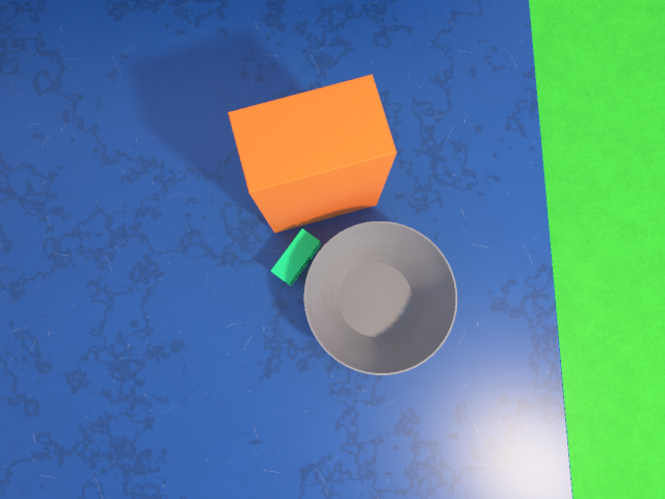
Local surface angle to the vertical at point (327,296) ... 32 deg
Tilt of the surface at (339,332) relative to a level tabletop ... 58 deg
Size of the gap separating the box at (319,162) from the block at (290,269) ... 1.2cm
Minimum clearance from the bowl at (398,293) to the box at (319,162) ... 3.3cm
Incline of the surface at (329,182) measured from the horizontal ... 90 deg
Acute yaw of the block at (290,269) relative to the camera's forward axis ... 35 deg
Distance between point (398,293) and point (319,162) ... 26.4cm
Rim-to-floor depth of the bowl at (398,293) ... 7.3cm
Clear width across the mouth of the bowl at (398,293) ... 18.4cm
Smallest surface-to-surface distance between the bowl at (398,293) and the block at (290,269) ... 2.5cm
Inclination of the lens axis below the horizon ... 82 deg
